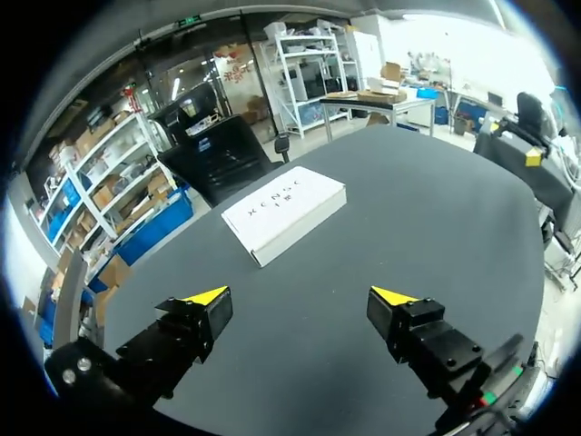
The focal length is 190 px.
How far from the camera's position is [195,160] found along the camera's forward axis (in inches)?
27.18

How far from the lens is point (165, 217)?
1.763 meters

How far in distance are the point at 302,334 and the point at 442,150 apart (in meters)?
0.627

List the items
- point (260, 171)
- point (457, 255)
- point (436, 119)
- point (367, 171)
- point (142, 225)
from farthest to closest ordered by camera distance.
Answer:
point (436, 119) > point (142, 225) > point (260, 171) > point (367, 171) > point (457, 255)

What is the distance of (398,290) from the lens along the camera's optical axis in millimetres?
217

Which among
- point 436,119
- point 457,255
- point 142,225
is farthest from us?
point 436,119

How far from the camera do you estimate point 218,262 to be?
1.080ft

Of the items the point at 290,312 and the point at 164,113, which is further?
the point at 164,113

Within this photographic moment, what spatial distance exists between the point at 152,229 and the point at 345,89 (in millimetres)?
3614

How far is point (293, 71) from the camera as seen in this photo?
2.135m

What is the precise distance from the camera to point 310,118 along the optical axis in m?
2.767

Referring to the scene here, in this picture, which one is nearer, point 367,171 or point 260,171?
point 367,171

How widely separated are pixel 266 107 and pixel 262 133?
1.579 feet

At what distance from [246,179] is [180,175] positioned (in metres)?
0.343

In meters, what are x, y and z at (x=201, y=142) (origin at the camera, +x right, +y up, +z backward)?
(-0.369, 0.314, -0.611)

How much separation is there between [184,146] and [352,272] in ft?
2.314

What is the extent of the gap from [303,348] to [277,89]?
3.287 meters

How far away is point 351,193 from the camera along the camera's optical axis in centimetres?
38.2

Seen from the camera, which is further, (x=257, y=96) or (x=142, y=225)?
(x=257, y=96)

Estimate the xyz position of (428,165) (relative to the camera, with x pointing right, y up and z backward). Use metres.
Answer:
(0.334, 0.153, -0.397)

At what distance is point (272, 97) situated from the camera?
262.0 centimetres

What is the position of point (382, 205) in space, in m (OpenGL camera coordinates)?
(0.158, 0.036, -0.336)

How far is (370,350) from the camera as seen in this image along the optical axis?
174 mm
